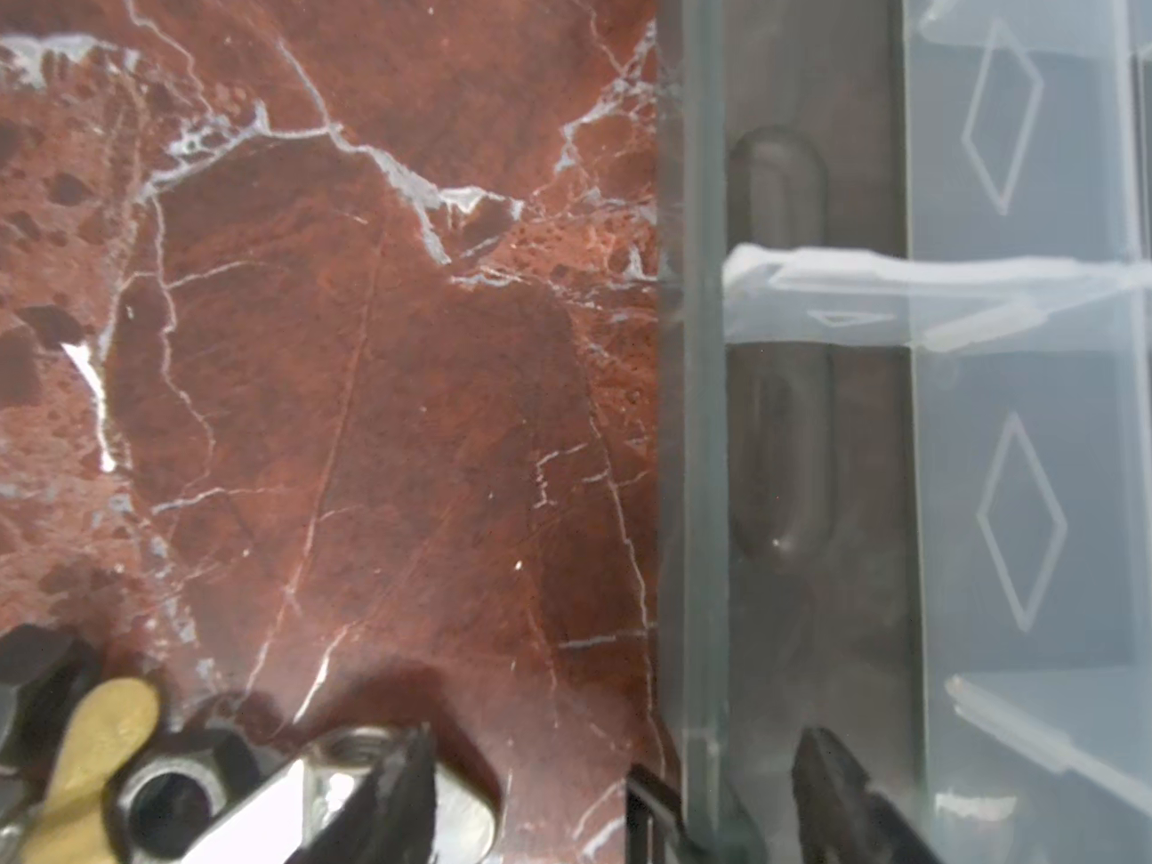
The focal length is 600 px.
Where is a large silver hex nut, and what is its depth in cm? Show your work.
Pixel: (199, 772)
Edges: (140, 762), (209, 825)
Size in the image = √((209 - 140)² + (825 - 762)²) = 93 px
Actual size ≈ 1.7 cm
Distance from the camera = focal length × actual size / size in the image = 600 × 1.7 / 93 = 11.0 cm
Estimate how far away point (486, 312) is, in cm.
13.8
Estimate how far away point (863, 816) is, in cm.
6.9
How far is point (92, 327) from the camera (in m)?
0.128
